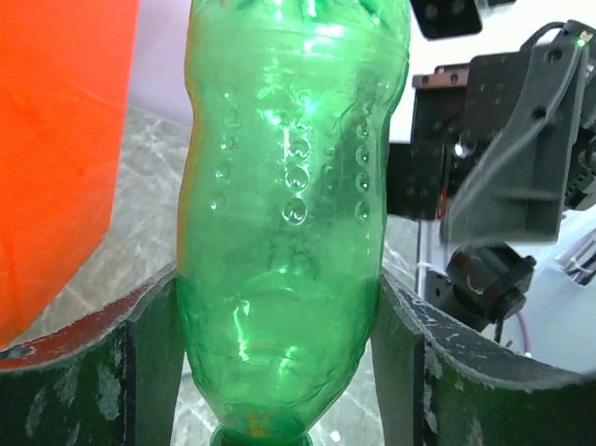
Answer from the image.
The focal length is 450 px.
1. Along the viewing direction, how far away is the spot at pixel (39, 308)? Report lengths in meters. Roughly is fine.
0.44 meters
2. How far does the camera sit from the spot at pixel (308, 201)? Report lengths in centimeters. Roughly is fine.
11 centimeters
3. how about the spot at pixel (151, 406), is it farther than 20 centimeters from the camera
No
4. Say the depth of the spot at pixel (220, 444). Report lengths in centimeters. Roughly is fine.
12 centimeters
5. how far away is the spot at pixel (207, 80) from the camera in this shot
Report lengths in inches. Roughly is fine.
4 inches
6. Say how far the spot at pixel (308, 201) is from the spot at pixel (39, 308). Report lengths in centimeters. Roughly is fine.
42 centimeters
